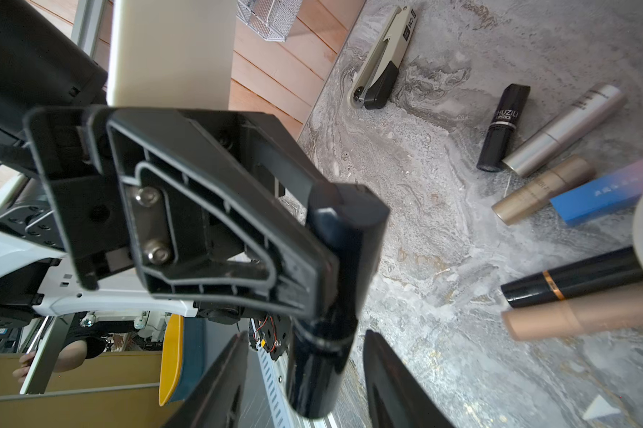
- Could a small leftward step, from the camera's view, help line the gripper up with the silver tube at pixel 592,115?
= no
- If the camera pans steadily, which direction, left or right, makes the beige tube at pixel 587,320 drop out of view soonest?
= left
